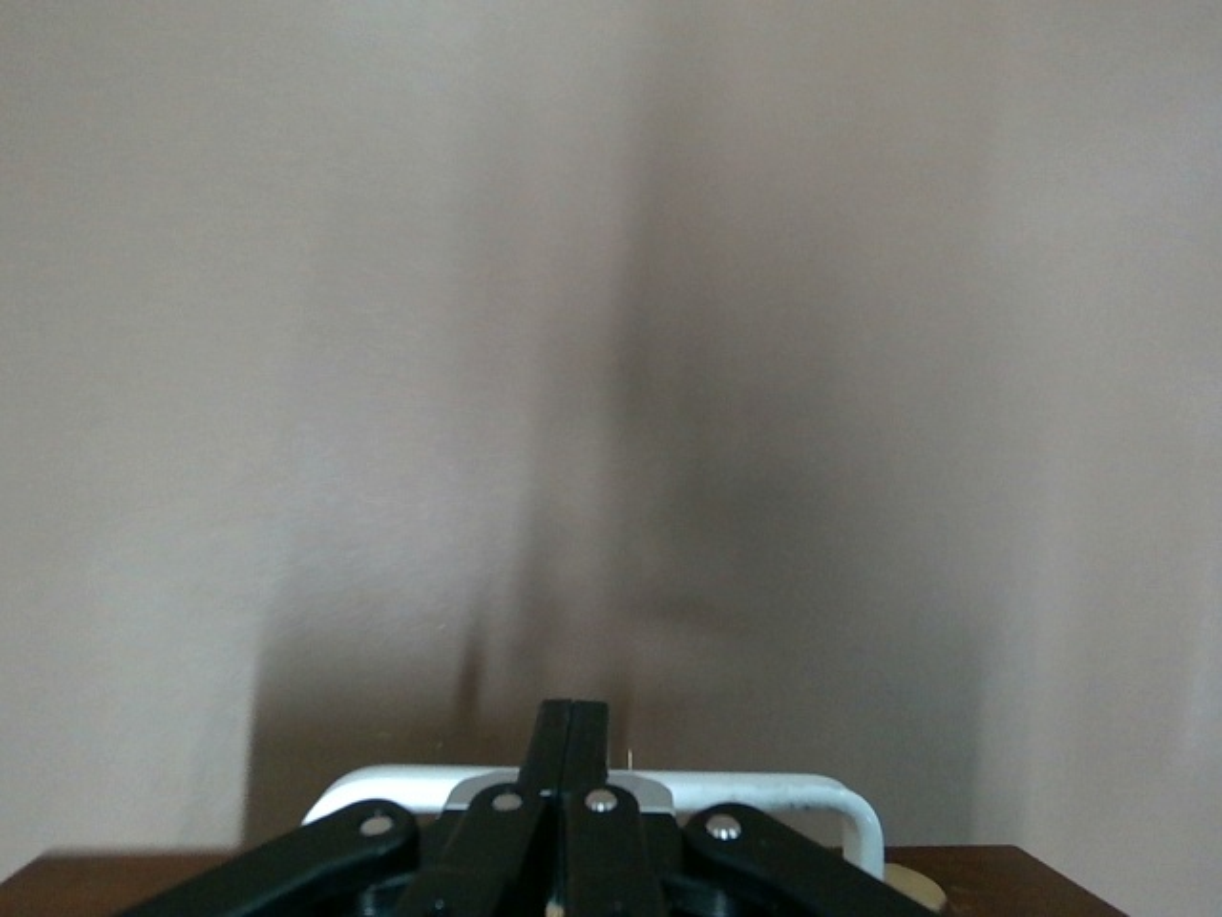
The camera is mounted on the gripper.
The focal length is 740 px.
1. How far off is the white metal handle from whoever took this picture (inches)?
7.2 inches.
